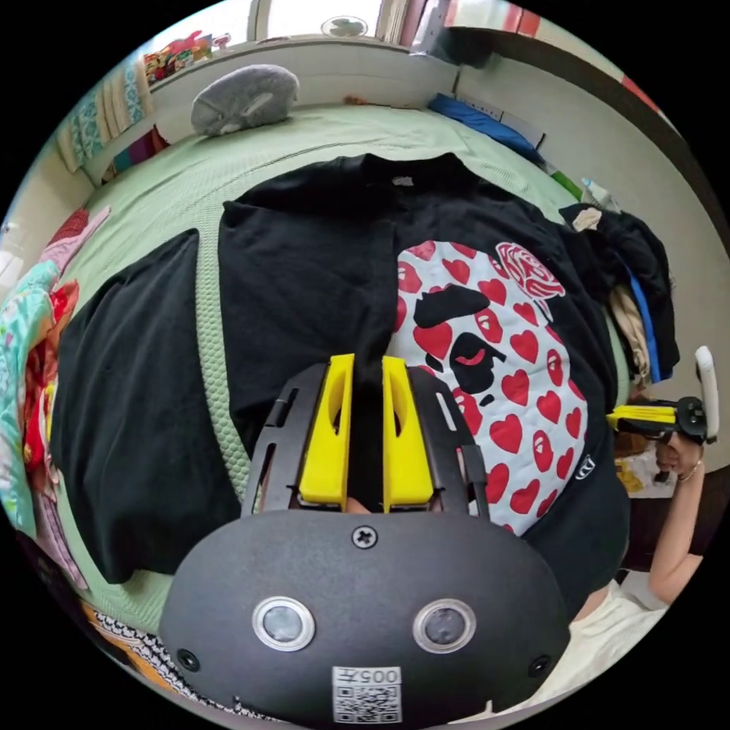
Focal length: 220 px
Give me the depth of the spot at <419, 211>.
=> 27.2 cm.
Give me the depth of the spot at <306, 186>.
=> 22.1 cm.
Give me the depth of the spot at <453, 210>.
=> 28.2 cm.
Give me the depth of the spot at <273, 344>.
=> 18.6 cm.
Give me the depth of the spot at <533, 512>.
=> 16.8 cm.
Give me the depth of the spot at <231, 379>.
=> 16.4 cm.
